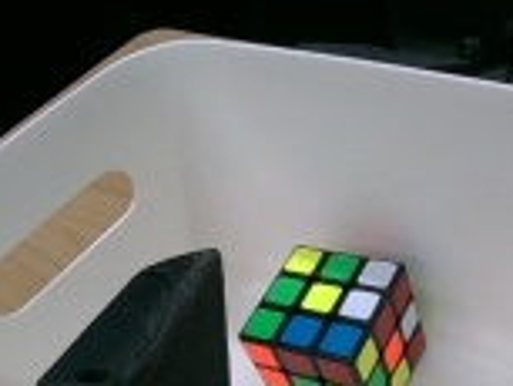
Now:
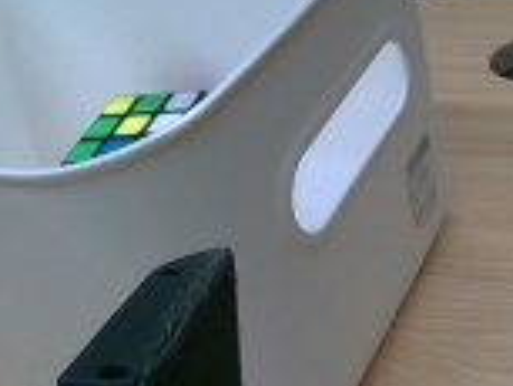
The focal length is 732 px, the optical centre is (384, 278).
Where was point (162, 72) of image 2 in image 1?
[350, 223]
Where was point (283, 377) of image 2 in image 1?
out of view
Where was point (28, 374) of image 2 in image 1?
out of view
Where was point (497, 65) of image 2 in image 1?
out of view
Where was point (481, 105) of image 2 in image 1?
out of view
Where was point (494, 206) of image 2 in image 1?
out of view
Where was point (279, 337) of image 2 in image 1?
out of view
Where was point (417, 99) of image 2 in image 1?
out of view
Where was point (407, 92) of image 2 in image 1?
out of view
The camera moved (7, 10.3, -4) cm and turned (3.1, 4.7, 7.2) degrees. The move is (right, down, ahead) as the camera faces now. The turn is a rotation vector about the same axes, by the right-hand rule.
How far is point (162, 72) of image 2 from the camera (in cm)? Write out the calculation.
In image 1: (350, 223)
Lens distortion: small
Without the rotation = (350, 223) rotated by (-3.1, -4.7, -7.2) degrees = (286, 271)
Shift in y = 271 - 72 = 199 px
Pixels from centre = 271 - 278 = -7 px
Depth = (focal length * move down - pixels from centre * move ahead) / shift = (732 * 10.3 - (-7) * (-4)) / 199 = (7539.6 - 28) / 199 = 7511.6 / 199 = 37.7 cm
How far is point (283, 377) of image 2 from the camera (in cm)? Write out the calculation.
In image 1: out of view, so can't triangulate
Depth ≈ 23.2 cm
